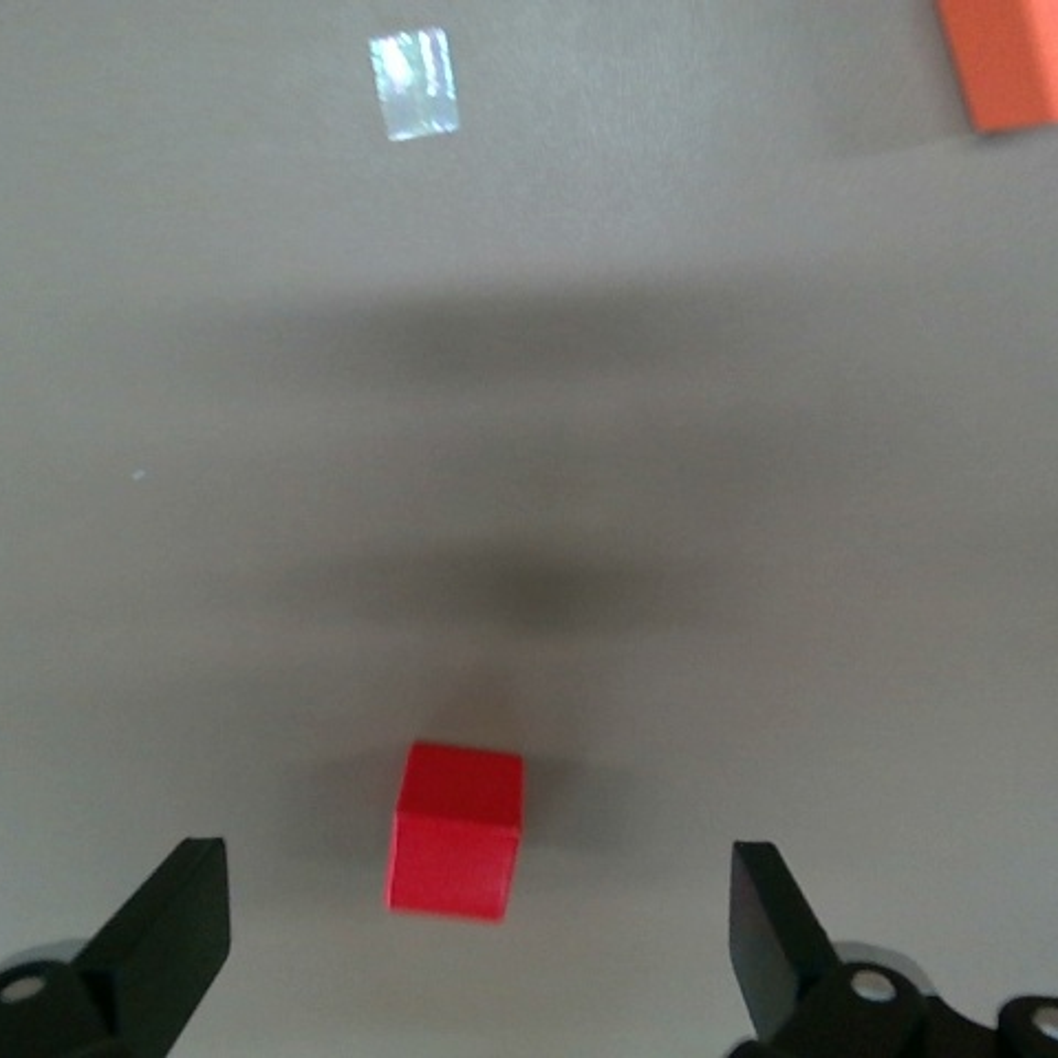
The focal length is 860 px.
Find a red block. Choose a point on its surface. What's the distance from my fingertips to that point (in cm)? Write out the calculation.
Where the fingertips would meet: at (482, 861), depth ≈ 16.4 cm
Red block: at (457, 827), depth ≈ 32.5 cm
Forward = object depth − fingertip depth = 32.5 − 16.4 = 16.1 cm
Right of the fingertips ≈ -2.0 cm
Down from the fingertips ≈ 4.8 cm
Straight-line distance = √(forward² + right² + down²) = √(16.1² + (-2.0)² + 4.8²) = 16.9 cm
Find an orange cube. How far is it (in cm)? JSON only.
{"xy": [1041, 60], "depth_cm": 23.1}
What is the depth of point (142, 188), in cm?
28.0
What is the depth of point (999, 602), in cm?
34.2
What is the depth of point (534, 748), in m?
0.37
